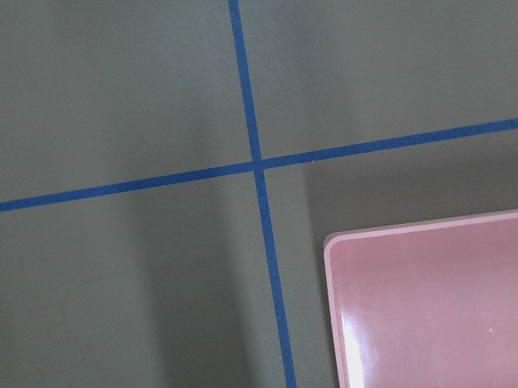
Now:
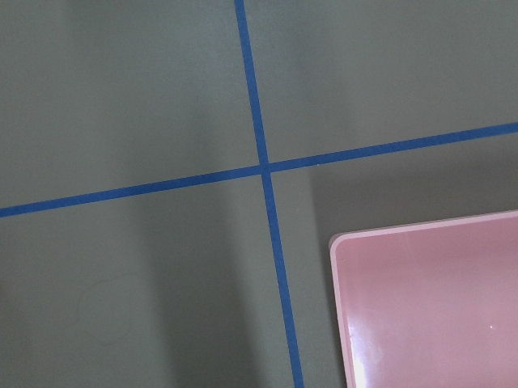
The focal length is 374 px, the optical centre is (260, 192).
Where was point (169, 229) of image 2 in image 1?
[158, 228]
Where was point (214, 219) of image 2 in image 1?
[205, 217]
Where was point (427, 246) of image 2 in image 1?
[426, 247]
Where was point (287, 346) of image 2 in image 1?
[280, 348]
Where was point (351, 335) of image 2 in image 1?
[345, 338]
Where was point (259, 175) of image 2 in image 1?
[252, 172]
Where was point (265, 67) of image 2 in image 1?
[259, 59]
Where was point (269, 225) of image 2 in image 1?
[262, 223]
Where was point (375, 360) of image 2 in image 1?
[371, 364]
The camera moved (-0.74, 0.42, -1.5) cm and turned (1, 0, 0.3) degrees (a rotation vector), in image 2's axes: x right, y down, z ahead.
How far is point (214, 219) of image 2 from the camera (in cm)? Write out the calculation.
Same point in image 1: (205, 217)
Lens distortion: small
With the camera's turn undone = (205, 217) rotated by (-1, 0, -0.3) degrees = (205, 224)
Shift in x = 205 − 214 = -9 px, too small to triangulate
Estimated depth ≈ 40.8 cm
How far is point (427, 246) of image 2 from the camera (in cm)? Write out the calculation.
Same point in image 1: (426, 247)
Lens distortion: small
With the camera's turn undone = (426, 247) rotated by (-1, 0, -0.3) degrees = (427, 253)
Shift in y = 253 − 246 = 7 px, too small to triangulate
Estimated depth ≈ 39.2 cm
